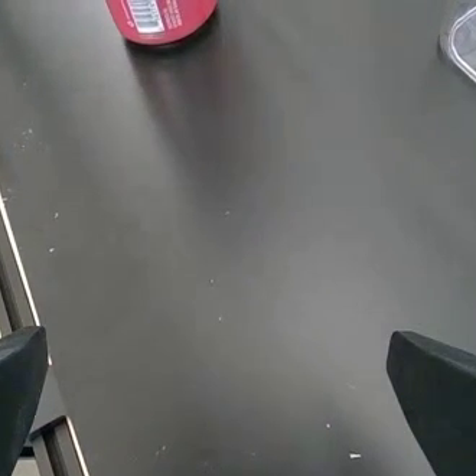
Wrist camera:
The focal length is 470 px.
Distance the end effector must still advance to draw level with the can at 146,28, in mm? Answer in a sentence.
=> Measured along the approach axis, the fingertips are short of the can at 146,28 by 206mm.
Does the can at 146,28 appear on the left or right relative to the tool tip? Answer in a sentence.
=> Relative to the end effector, the can at 146,28 falls on the left.
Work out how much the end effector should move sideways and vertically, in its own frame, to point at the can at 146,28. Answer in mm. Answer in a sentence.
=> The alignment correction needed for the can at 146,28 in the gripper's own frame is 28mm left and 88mm up.
